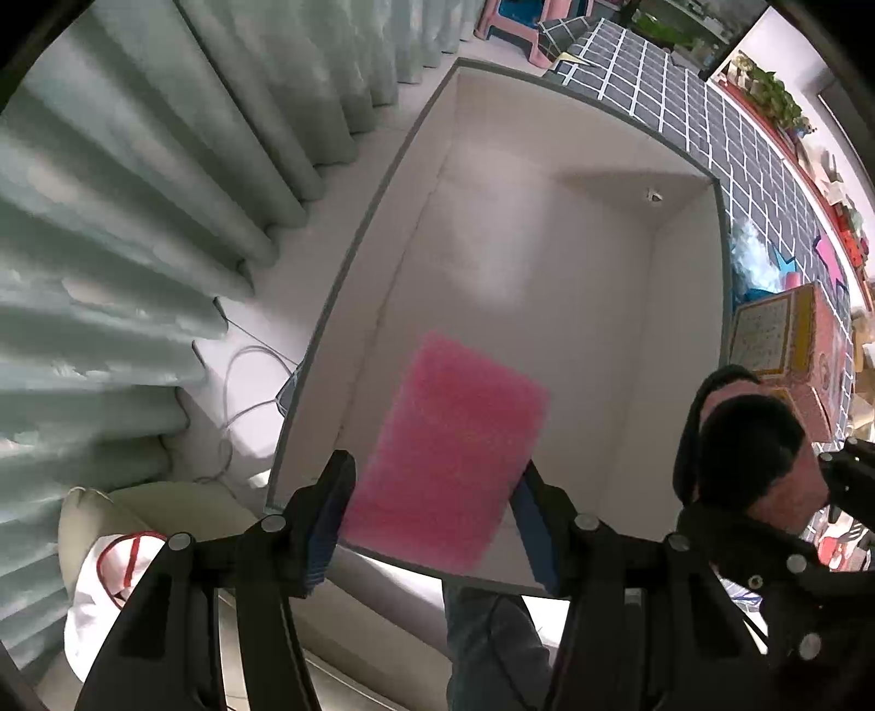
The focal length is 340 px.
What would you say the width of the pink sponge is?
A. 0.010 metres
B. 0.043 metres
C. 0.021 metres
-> B. 0.043 metres
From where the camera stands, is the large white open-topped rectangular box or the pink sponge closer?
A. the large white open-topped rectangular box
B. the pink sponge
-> B. the pink sponge
